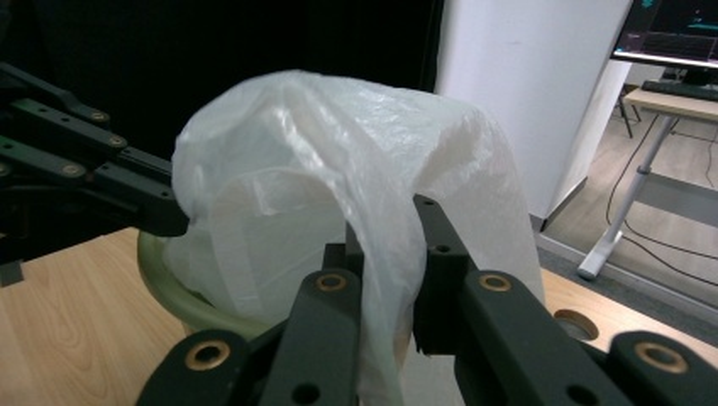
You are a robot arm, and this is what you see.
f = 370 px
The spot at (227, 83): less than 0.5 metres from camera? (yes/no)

no

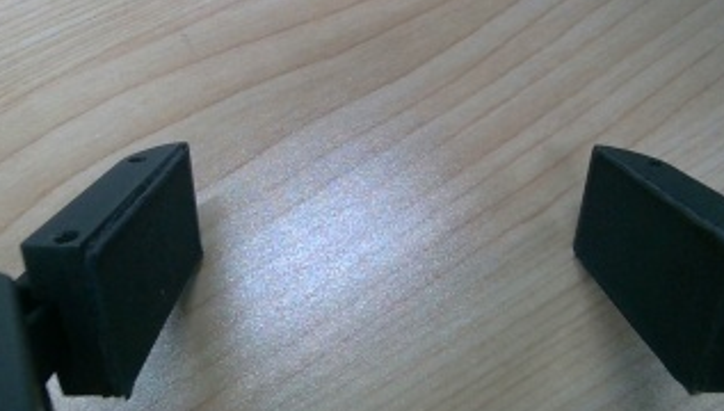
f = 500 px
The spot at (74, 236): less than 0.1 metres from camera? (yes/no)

yes

